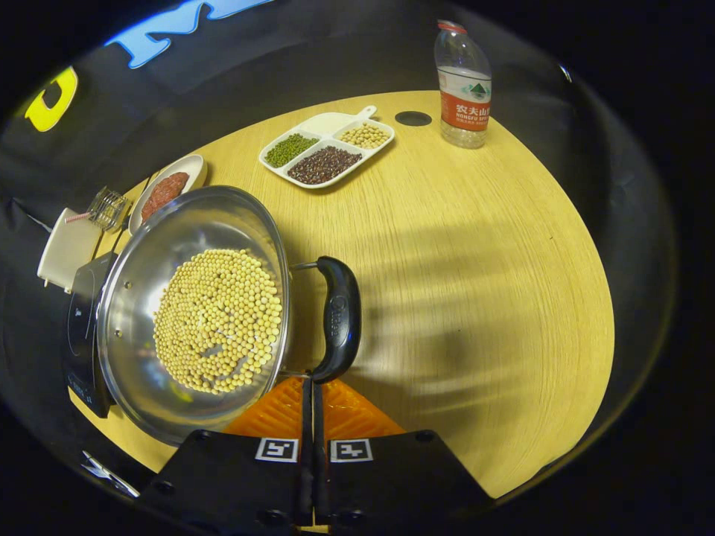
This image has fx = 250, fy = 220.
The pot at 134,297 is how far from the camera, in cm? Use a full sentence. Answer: The pot at 134,297 lies at roughly 20.6 cm from the camera.
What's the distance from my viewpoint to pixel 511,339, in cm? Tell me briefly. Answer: Pixel 511,339 is at a depth of 15.6 cm.
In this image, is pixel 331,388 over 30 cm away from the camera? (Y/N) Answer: N.
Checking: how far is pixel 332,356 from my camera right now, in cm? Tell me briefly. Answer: Pixel 332,356 has a depth from the camera of 10.6 cm.
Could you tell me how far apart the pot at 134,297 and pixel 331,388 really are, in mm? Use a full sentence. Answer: The distance from the pot at 134,297 to pixel 331,388 is 291 mm.
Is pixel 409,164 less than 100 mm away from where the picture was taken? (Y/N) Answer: N.
